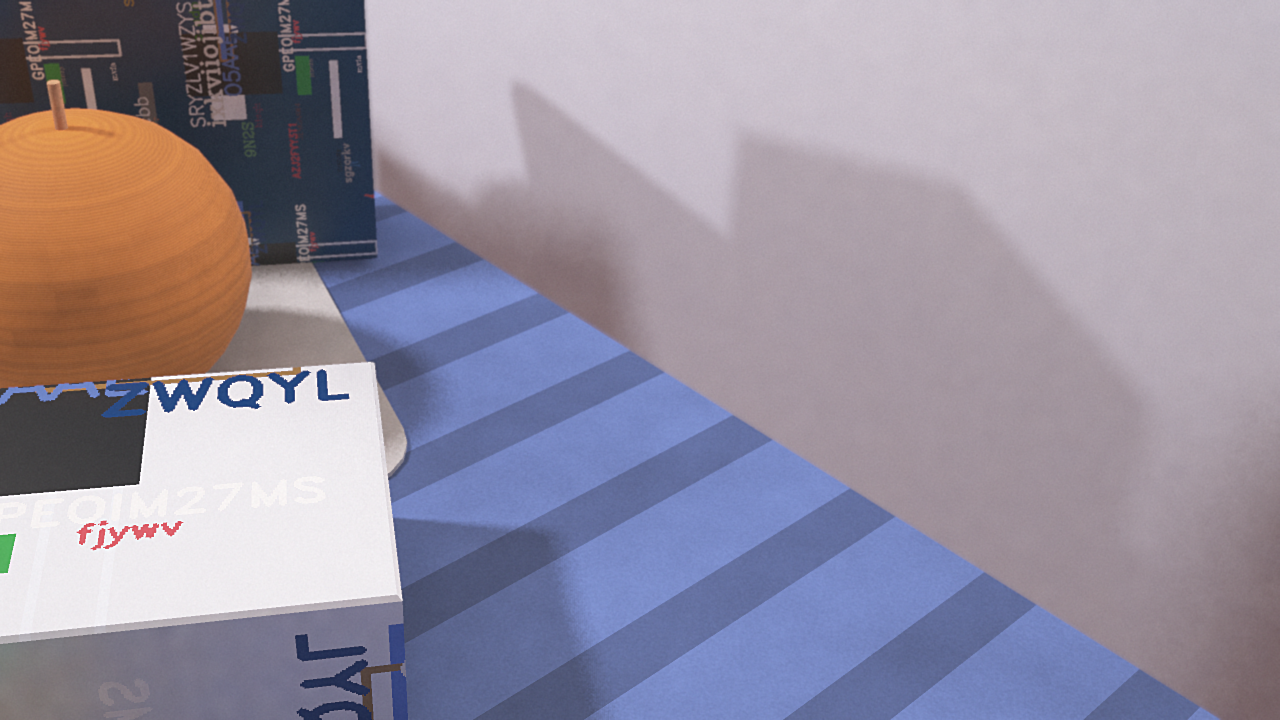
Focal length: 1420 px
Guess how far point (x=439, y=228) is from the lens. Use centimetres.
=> 97.1 centimeters
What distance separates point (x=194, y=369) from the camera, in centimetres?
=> 31.0 centimeters
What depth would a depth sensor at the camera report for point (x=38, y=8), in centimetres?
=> 33.4 centimeters
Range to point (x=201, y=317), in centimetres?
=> 30.1 centimeters
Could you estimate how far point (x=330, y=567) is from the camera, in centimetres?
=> 22.8 centimeters
